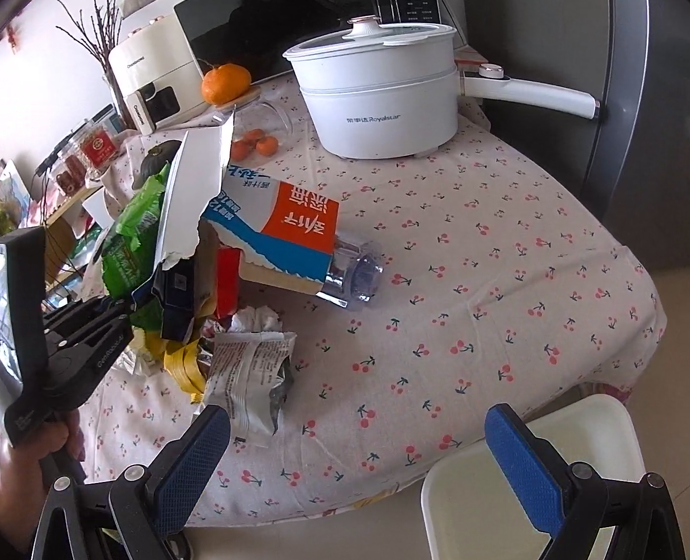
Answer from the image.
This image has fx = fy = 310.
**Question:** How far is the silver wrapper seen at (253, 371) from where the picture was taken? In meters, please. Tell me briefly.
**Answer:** The depth is 0.207 meters.

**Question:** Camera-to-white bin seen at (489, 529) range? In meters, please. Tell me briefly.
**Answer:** 0.204 meters.

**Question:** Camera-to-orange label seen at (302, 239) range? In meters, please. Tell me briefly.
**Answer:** Approximately 0.222 meters.

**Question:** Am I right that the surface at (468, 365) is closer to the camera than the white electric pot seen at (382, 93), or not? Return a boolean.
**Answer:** True

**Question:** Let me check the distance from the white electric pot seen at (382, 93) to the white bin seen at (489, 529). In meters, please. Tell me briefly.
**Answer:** Roughly 0.485 meters.

